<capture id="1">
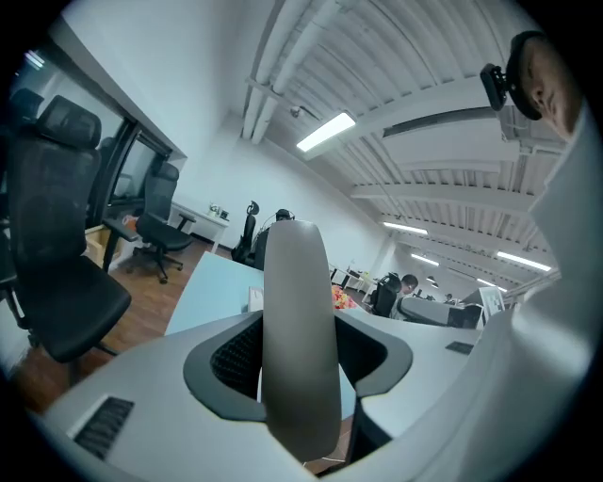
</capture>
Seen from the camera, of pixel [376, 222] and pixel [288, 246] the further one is pixel [376, 222].
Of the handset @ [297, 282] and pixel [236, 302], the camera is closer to the handset @ [297, 282].
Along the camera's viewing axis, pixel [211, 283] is 19 inches out.
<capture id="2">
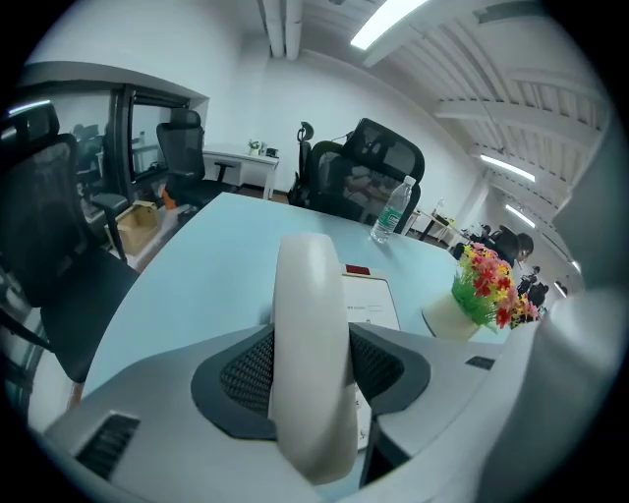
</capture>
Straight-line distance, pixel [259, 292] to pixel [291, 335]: 5 inches.
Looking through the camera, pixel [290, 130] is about 72 inches away.
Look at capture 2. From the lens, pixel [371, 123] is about 15 inches away.
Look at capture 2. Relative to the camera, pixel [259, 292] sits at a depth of 8 inches.
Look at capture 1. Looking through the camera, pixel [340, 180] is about 138 inches away.
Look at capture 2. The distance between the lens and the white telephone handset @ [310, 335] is 4 inches.
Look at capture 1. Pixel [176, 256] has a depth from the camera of 62 inches.
